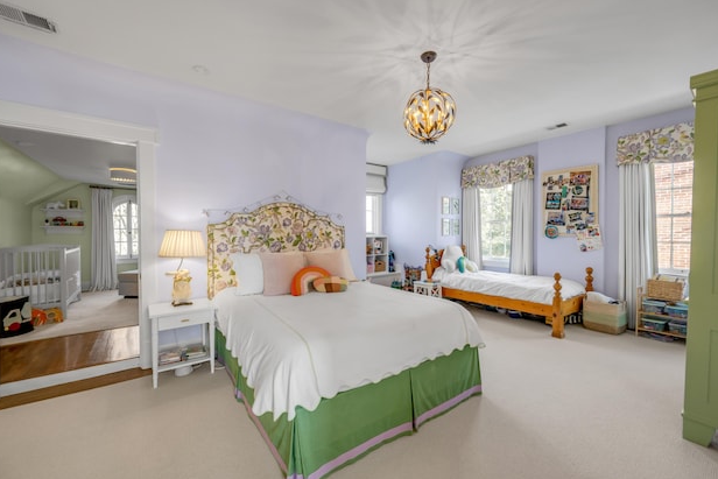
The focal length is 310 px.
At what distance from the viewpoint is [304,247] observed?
150 inches

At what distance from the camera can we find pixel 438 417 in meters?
2.16

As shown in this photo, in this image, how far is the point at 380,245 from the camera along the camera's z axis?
19.9 feet

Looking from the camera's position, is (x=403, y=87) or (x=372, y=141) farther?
(x=372, y=141)

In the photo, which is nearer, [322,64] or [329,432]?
[329,432]

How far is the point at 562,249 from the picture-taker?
463 cm

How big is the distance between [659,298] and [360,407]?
4.00 m

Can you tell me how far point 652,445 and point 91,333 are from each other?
212 inches

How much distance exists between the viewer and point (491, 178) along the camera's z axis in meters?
5.45

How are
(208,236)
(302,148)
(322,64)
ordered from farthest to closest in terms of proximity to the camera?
(302,148) → (208,236) → (322,64)

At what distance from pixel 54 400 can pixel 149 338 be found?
0.72 meters

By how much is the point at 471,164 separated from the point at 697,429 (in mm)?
4766

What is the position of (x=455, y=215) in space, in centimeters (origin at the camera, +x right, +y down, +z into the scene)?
(183, -47, 588)

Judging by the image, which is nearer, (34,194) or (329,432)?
(329,432)

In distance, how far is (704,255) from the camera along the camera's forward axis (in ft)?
6.07

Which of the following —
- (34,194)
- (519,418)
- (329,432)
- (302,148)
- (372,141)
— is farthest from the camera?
(34,194)

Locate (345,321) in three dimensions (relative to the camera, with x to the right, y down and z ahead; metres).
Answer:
(-0.09, 0.53, 2.01)

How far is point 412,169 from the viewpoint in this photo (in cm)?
602

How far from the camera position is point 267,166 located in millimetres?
3551

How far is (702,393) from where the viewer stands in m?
1.89

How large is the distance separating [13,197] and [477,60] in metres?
7.46

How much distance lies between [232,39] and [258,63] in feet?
1.13

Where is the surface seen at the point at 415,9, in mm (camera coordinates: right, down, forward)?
(368, -1501, 2001)
